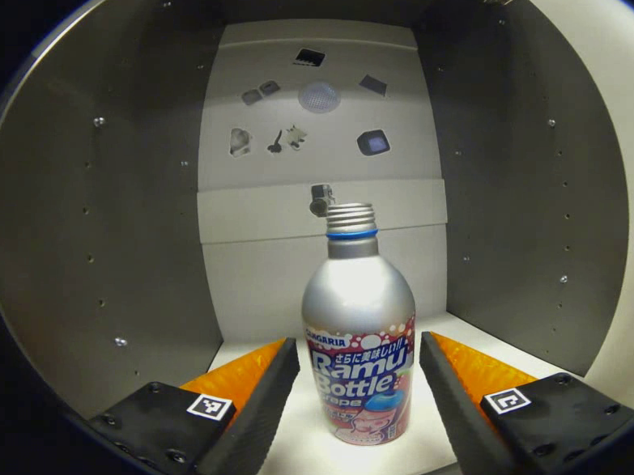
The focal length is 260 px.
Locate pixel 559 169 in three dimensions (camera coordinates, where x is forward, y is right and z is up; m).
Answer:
(0.145, 0.210, 0.065)

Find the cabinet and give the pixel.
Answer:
(104, 235)

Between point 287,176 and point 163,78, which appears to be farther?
point 287,176

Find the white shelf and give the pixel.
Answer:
(314,454)

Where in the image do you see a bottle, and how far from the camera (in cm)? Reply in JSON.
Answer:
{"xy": [359, 332], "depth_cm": 10.9}

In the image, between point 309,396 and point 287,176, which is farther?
point 287,176

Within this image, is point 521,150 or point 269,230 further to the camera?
point 269,230

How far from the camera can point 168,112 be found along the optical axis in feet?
0.710

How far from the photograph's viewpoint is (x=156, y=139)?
204mm

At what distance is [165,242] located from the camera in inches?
9.15

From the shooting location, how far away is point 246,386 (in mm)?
93

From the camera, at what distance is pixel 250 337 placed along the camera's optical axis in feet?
1.125

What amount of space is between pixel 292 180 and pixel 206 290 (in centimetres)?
20.6

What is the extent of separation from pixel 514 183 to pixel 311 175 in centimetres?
25.3

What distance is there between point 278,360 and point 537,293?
0.248m

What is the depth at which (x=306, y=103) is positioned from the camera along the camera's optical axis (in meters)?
0.332

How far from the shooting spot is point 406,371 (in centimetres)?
12.1

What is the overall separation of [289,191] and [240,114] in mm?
153

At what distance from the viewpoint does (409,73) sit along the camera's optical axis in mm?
337

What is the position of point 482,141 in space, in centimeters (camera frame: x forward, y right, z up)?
(24.7, 19.8, 13.3)
